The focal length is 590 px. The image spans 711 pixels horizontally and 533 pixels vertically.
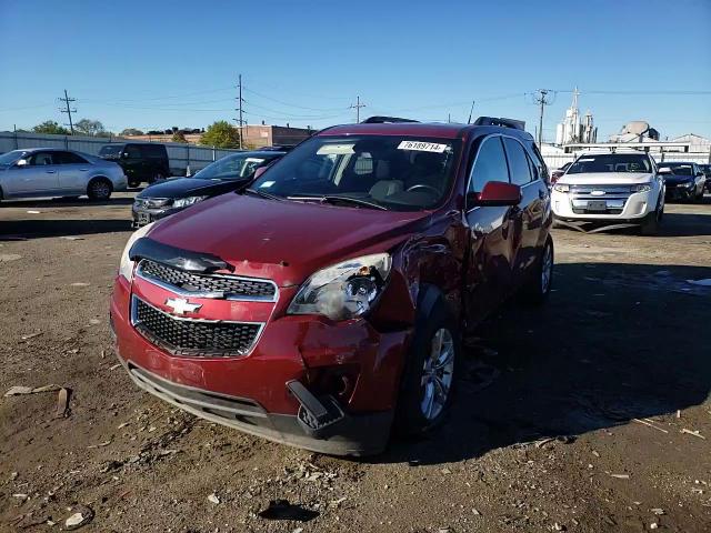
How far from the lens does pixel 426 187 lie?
13.1 feet

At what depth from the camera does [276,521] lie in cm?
265

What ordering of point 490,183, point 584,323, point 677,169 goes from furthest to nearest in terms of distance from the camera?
point 677,169 > point 584,323 > point 490,183

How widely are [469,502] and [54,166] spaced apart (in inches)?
699

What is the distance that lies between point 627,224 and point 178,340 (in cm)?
1115

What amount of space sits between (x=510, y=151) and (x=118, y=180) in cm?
1637

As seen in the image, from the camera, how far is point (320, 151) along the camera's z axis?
185 inches

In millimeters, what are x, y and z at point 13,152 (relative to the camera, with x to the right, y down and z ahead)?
(-10114, -3371, 17516)

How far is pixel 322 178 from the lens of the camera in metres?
4.34

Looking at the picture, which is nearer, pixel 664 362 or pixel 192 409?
pixel 192 409

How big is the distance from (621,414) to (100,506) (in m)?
3.12

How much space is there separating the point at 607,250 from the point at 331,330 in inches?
362

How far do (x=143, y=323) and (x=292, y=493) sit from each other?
117 cm

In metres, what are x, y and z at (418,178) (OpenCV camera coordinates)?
(0.44, -0.61, 4.11)

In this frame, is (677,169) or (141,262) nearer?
(141,262)

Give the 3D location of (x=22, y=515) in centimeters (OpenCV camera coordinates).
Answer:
(-149, 112, 265)

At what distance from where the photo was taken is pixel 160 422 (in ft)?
11.7

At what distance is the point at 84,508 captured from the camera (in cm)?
273

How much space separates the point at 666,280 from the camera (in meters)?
8.03

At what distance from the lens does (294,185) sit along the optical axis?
429cm

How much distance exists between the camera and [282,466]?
310cm

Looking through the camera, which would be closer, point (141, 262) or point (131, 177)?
point (141, 262)

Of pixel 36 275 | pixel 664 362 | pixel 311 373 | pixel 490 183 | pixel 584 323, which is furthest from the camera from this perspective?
pixel 36 275
